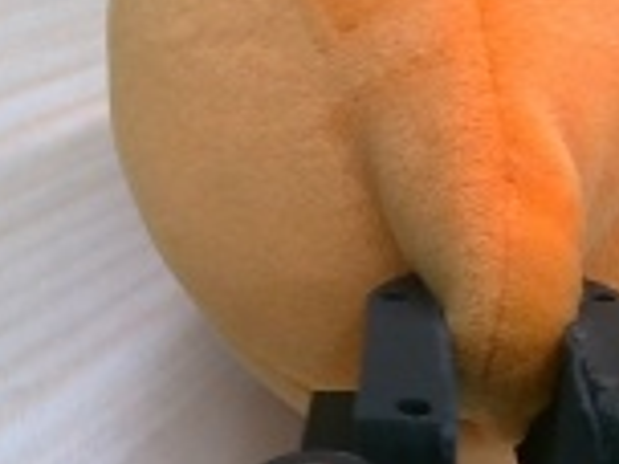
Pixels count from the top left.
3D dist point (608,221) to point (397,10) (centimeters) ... 3
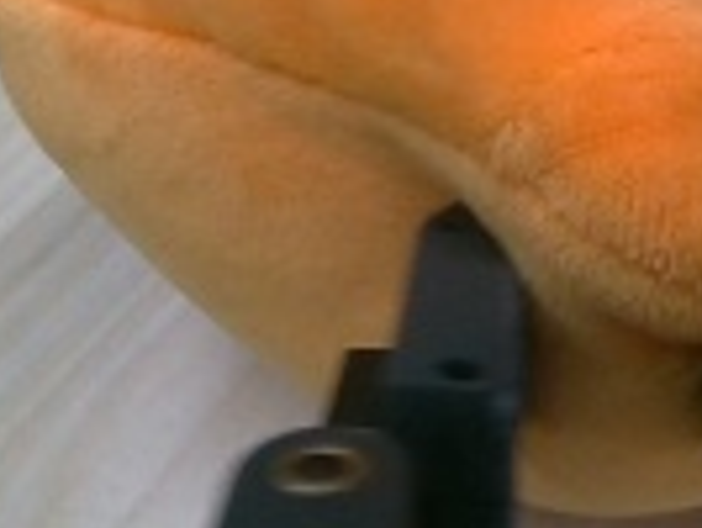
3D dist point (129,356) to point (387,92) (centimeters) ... 10
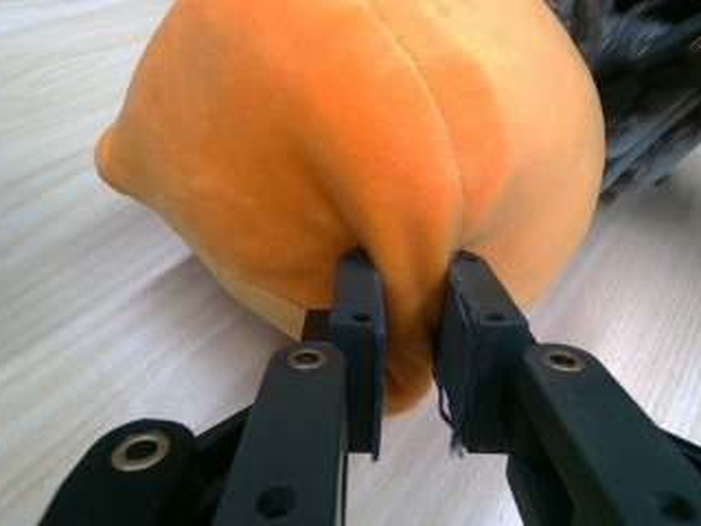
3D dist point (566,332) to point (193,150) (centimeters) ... 14
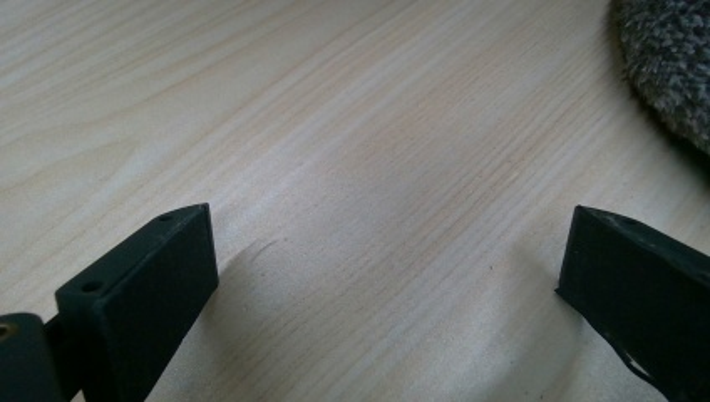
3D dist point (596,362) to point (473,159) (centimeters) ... 6
